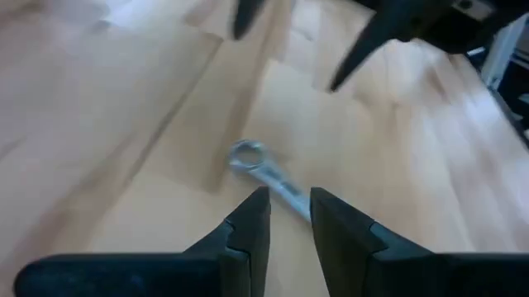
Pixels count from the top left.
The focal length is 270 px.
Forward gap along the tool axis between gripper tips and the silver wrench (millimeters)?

Approx. 59 mm

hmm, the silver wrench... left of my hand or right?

Left

